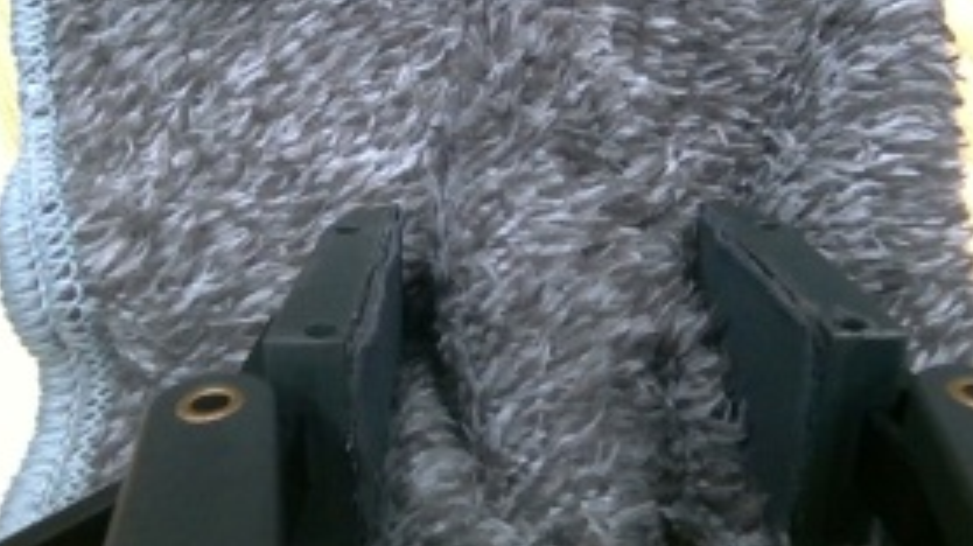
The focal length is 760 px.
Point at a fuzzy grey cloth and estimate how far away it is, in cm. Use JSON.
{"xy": [537, 15], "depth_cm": 11.6}
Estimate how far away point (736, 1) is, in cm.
11.7
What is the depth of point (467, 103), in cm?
11.3
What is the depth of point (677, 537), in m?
0.084
